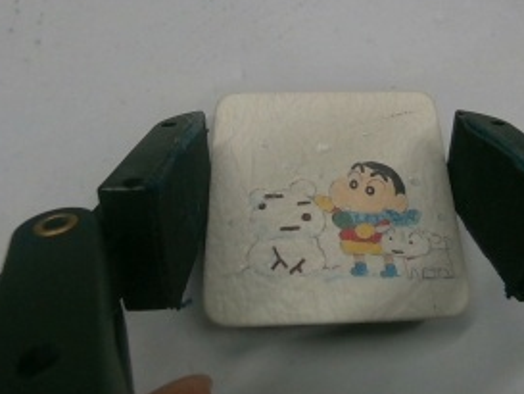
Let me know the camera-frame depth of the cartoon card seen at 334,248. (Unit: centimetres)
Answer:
About 8.6 cm from the camera.
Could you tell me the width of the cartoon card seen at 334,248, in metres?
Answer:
It measures about 0.053 m.
